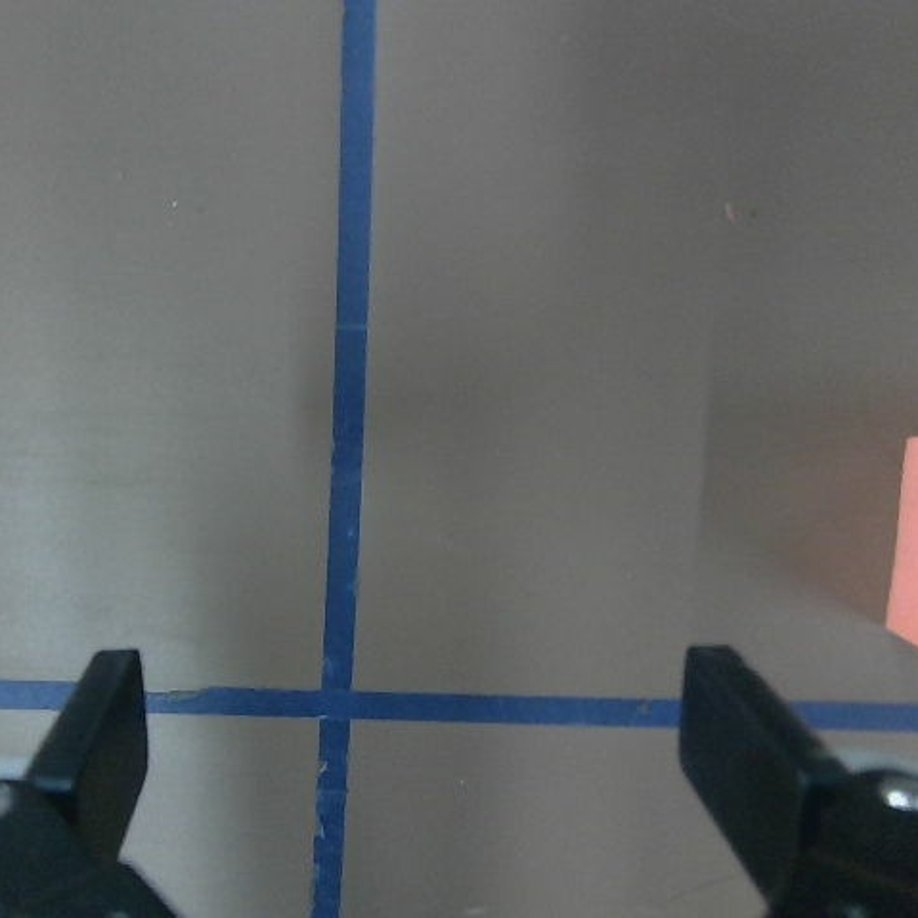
In the photo, the orange block is found to the right of the gripper.
The forward distance from the fingertips along the approach axis to the orange block is 12 cm.
